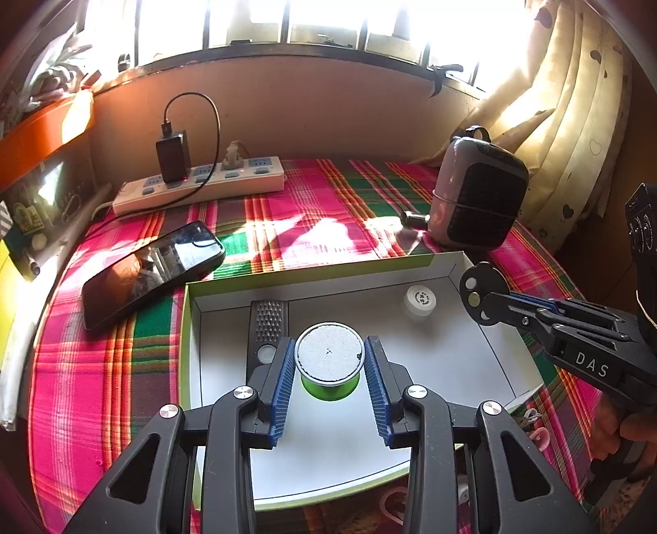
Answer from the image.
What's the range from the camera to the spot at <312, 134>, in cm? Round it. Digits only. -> 42
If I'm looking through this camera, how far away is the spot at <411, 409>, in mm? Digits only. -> 73
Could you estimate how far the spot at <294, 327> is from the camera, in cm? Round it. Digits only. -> 18
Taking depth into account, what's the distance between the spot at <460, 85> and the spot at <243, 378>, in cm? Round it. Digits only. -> 63
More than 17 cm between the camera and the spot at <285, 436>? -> no
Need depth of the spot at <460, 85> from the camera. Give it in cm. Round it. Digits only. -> 37
